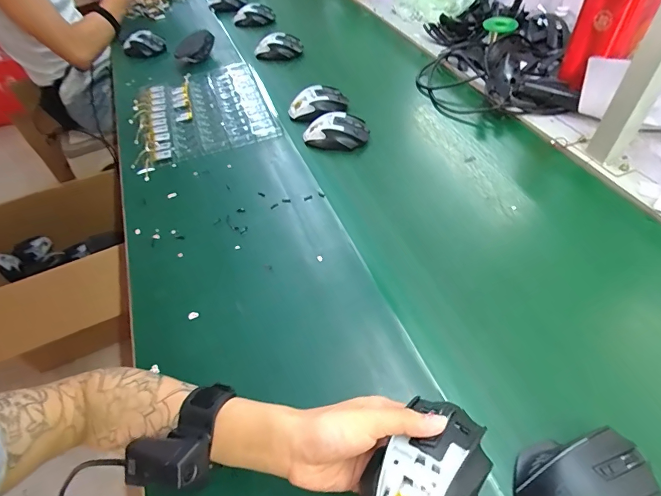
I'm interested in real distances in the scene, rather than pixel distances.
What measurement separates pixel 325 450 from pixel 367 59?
1.19m

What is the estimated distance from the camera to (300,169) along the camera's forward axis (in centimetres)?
65.2

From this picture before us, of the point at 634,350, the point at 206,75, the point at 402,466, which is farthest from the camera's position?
the point at 206,75

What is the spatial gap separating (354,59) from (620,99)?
0.80 meters

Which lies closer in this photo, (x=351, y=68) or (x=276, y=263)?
(x=276, y=263)

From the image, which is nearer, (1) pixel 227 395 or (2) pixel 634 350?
(1) pixel 227 395

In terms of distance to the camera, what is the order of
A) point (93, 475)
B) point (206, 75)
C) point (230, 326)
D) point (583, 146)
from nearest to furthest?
point (230, 326) → point (583, 146) → point (206, 75) → point (93, 475)

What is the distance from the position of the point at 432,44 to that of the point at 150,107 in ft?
2.18

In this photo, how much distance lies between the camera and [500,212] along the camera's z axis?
1.903ft

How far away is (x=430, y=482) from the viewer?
0.868ft

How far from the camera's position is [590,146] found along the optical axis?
2.055ft

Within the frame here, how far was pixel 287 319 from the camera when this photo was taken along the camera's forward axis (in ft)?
1.58

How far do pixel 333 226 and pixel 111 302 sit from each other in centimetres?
78.2

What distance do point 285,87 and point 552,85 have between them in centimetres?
60.6

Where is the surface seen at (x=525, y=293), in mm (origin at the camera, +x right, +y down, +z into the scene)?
(440, 103, 877)

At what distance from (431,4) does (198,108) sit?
2.205ft

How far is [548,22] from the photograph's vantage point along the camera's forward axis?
0.84 m

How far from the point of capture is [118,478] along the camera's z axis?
1039 millimetres

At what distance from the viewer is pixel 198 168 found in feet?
2.19

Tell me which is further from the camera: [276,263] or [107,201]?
[107,201]

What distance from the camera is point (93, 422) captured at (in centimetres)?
34.6

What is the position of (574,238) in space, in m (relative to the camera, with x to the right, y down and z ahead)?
(0.497, -0.019, 0.790)

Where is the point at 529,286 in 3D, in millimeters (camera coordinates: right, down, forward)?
(446, 86, 871)
